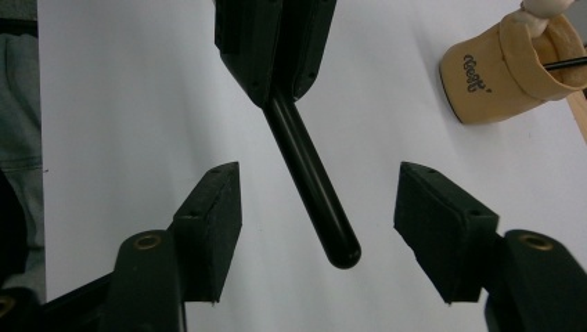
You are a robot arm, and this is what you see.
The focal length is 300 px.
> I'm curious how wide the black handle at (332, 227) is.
11 millimetres
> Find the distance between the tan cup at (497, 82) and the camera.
236 millimetres
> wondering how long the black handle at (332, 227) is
67 millimetres
